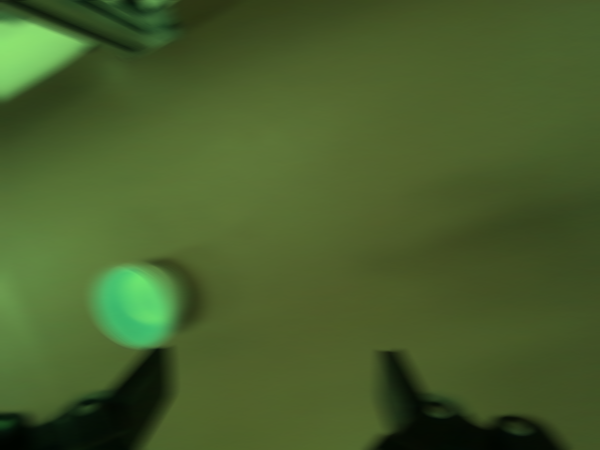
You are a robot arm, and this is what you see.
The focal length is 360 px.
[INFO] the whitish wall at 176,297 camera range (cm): 53.3
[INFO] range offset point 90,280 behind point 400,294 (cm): 12.0
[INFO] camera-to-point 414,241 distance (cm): 46.1
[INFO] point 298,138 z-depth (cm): 47.1
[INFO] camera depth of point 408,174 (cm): 44.7
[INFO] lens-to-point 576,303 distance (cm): 42.9
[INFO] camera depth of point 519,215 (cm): 42.5
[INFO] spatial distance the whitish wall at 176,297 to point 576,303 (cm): 52.3
